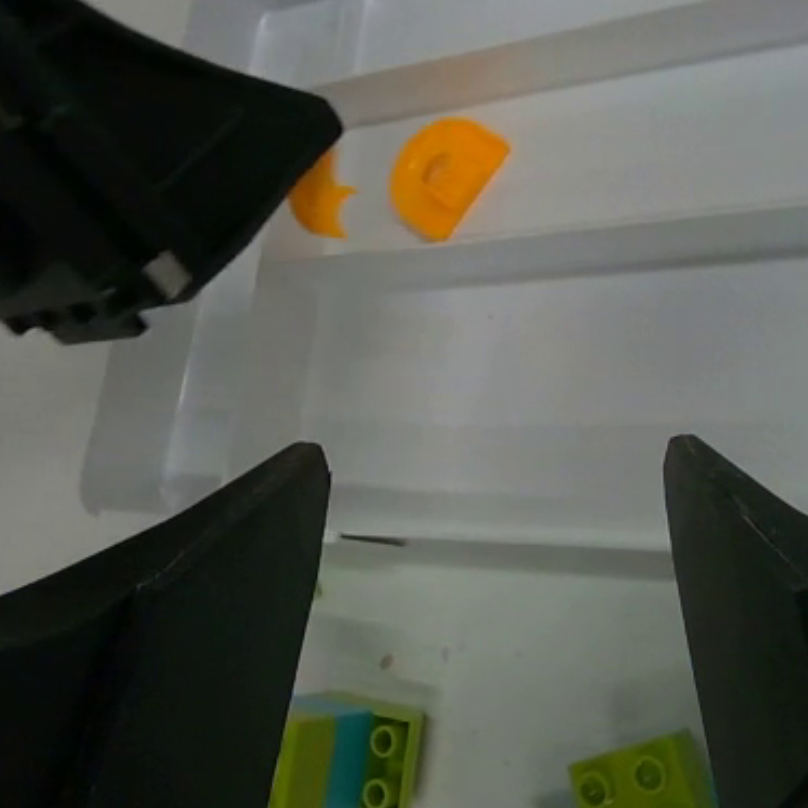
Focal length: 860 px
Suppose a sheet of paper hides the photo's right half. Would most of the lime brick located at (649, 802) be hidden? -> yes
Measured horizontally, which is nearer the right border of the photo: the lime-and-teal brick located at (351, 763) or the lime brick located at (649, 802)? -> the lime brick
